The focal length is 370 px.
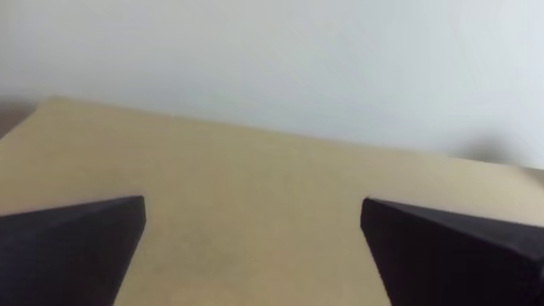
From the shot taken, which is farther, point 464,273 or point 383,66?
point 383,66

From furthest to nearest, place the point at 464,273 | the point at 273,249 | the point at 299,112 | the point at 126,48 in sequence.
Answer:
the point at 299,112, the point at 126,48, the point at 273,249, the point at 464,273

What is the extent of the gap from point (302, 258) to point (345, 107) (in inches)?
17.74

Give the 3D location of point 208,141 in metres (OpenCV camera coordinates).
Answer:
(-0.087, -0.016, 0.503)

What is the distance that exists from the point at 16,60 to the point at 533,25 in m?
1.145

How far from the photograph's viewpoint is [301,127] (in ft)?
2.373

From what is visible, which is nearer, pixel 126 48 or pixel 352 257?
pixel 352 257

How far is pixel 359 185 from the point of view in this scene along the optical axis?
47.5cm

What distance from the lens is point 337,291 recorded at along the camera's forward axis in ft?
0.947

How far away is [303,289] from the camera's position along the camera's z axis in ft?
0.937

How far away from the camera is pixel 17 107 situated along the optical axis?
637 millimetres

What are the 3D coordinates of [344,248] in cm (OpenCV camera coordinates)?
(7.0, 9.3, 34.6)

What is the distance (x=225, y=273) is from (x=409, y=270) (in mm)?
223

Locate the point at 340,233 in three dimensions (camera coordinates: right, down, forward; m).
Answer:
(0.069, 0.082, 0.368)

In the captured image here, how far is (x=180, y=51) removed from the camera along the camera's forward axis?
2.068 feet

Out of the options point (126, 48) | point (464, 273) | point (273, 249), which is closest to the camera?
point (464, 273)

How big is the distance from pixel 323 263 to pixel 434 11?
57.1 centimetres

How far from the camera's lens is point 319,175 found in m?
0.477

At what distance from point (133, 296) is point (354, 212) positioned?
260mm

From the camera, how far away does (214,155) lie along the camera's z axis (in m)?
0.469

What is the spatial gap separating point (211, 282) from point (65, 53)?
0.556 m

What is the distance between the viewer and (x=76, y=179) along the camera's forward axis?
34.2 cm
